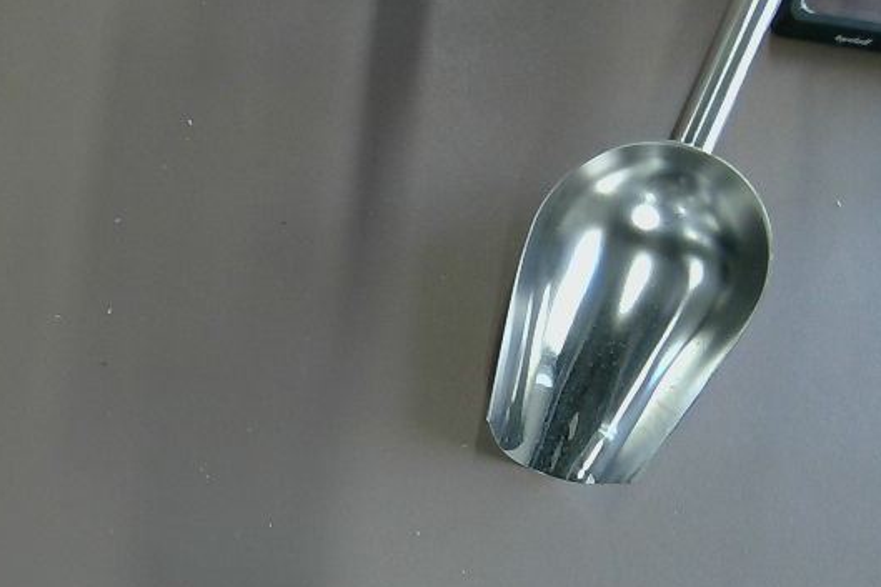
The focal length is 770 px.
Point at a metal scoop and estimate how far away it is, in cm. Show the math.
Pixel: (647, 250)
Endpoints: (585, 164), (762, 291)
Size in the image = sqrt((762 - 585)**2 + (291 - 164)**2) = 218 px
True size ~ 8.7 cm
Distance = focal length * true size / size in the image = 770 * 8.7 / 218 = 30.7 cm
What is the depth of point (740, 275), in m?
0.31
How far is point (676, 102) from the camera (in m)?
0.35
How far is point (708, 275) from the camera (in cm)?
31.7
